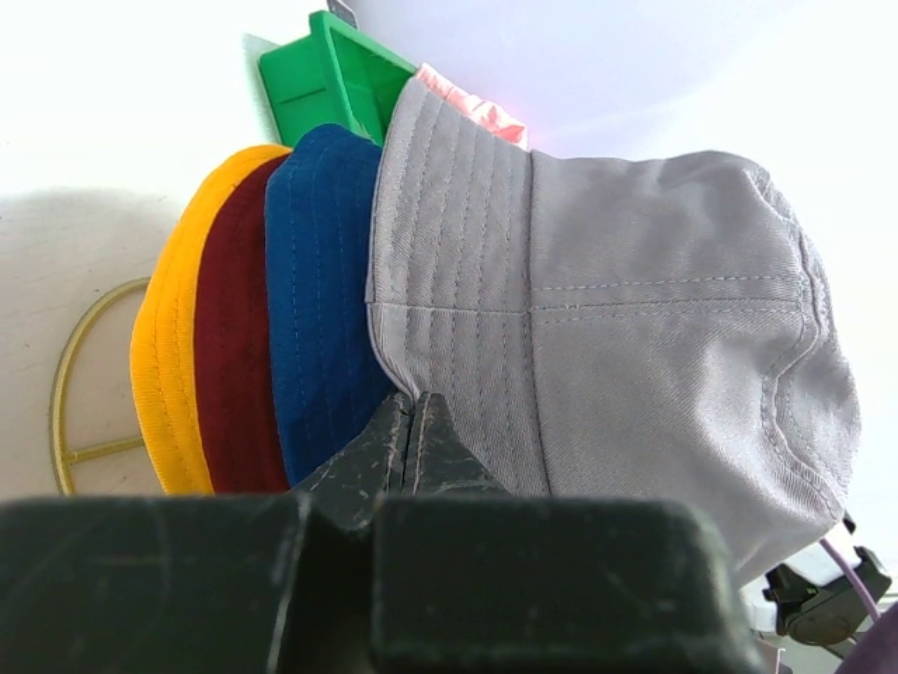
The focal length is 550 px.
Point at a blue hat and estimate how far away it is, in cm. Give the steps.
Pixel: (329, 379)
Endpoints: (268, 307), (363, 302)
Apparent size = sqrt((363 - 268)**2 + (307 - 302)**2) = 95 px
Real size ~ 2.6 cm
Distance from the camera = focal length * real size / apparent size = 550 * 2.6 / 95 = 15.1 cm
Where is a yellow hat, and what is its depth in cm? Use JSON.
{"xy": [163, 386], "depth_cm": 14.5}
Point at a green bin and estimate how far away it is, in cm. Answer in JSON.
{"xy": [334, 76], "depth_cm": 38.6}
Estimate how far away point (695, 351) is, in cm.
15.7
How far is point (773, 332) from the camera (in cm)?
16.1
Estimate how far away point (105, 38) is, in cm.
26.0
